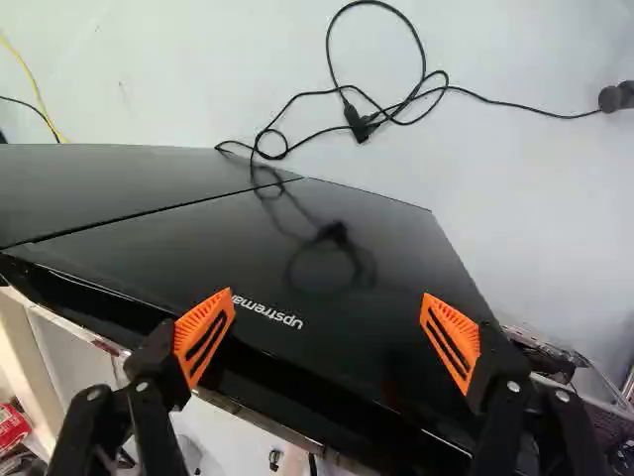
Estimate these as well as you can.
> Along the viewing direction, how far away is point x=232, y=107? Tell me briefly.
That's 90.0 cm.
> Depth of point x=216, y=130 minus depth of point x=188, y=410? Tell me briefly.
-76.3 cm, approximately.
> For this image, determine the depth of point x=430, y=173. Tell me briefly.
80.0 cm.
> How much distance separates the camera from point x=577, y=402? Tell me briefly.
That's 9.3 cm.
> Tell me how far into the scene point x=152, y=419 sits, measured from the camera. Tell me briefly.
Roughly 9.1 cm.
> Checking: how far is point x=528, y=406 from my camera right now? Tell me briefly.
I'd estimate 9.9 cm.
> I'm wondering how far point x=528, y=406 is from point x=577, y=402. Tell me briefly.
About 1.8 cm.
